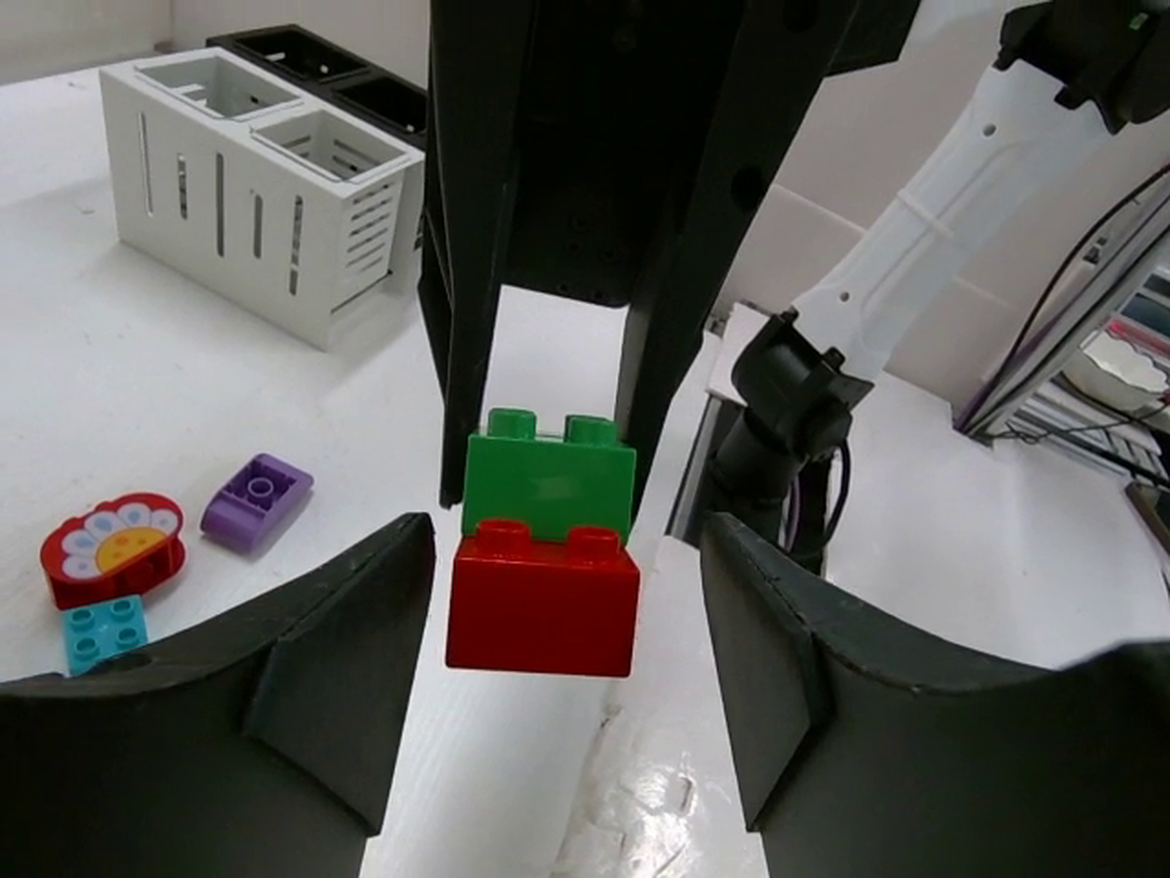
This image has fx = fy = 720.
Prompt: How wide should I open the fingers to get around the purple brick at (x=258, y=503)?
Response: Around 0.038m

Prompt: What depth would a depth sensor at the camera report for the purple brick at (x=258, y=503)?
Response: Around 0.405m

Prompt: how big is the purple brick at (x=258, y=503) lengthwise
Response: Around 0.057m

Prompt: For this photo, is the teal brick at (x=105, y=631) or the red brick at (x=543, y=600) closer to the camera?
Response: The red brick

